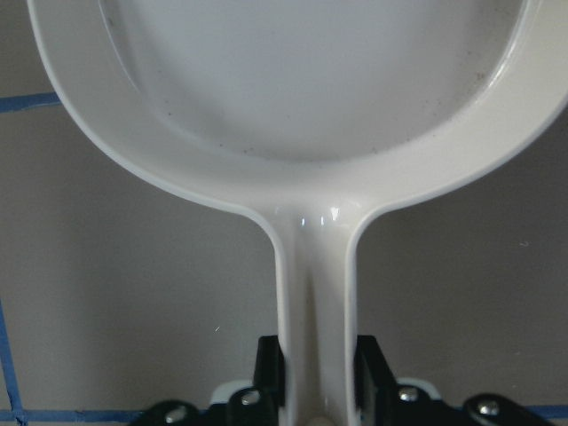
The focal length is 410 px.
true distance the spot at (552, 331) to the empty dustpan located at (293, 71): 22.9 cm
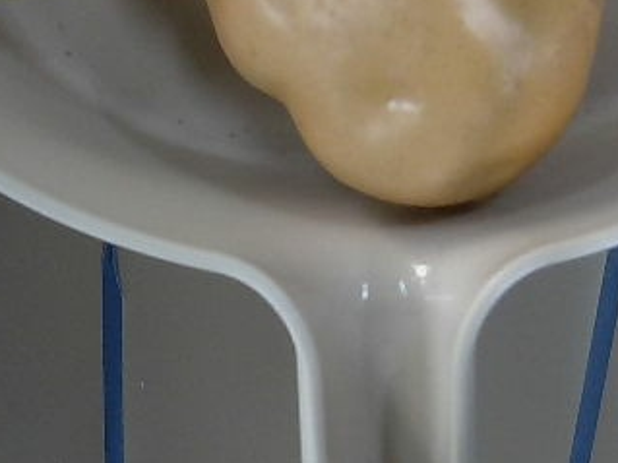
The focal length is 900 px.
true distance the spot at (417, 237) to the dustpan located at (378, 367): 2.4 cm
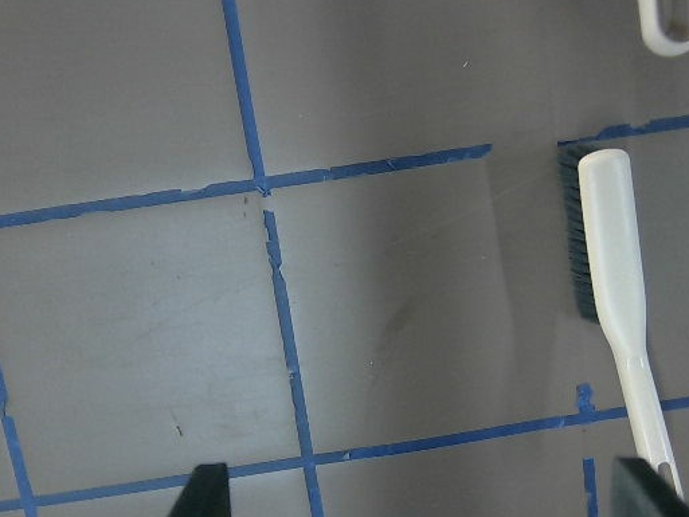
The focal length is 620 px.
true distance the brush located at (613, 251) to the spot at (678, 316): 12.1 cm
